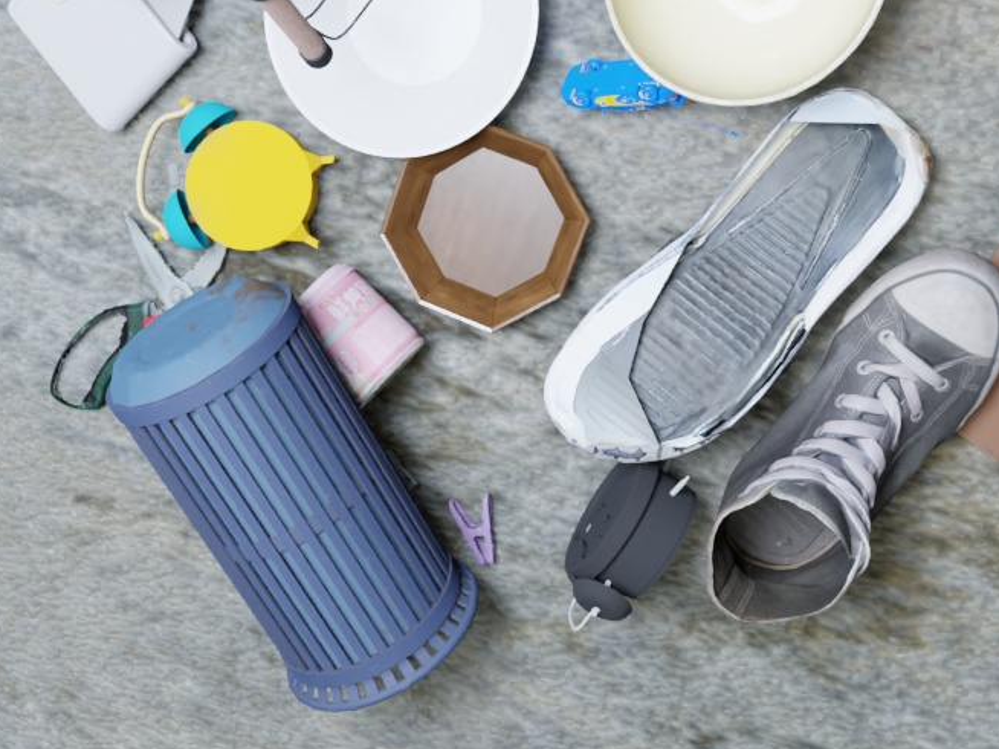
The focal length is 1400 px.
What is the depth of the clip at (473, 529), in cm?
94.2
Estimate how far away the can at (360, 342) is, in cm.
91.4
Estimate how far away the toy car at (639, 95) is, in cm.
84.6
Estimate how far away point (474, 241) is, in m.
0.88
